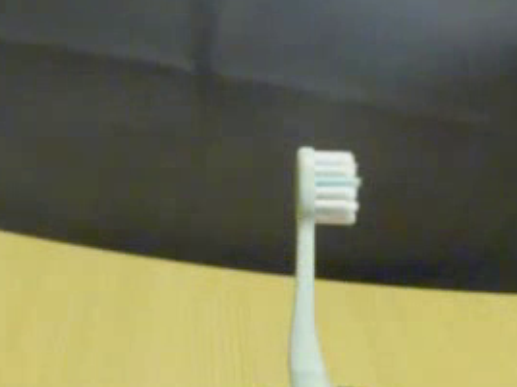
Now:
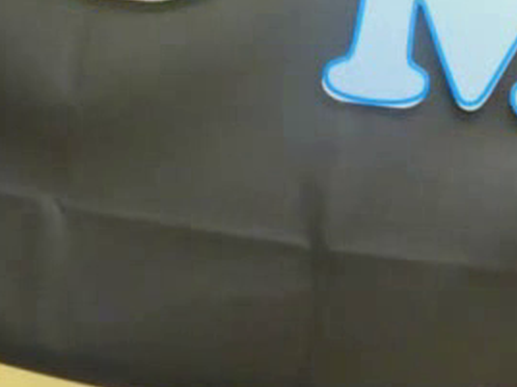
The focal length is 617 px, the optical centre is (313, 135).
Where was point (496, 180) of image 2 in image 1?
[402, 12]
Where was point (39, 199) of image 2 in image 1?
out of view
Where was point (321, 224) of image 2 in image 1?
[208, 45]
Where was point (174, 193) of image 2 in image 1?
[55, 15]
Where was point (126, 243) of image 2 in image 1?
[3, 70]
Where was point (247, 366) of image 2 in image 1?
[126, 204]
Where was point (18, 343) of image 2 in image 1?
out of view
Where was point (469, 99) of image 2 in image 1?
out of view
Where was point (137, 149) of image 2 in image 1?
out of view
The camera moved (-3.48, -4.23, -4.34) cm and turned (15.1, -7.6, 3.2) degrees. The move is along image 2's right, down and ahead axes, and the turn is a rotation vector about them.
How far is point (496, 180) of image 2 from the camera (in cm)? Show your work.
In image 1: (402, 12)
Lens distortion: too large to triangulate
Depth ≈ 71.4 cm
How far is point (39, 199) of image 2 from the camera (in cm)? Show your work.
In image 1: out of view, so can't triangulate
Depth ≈ 70.7 cm
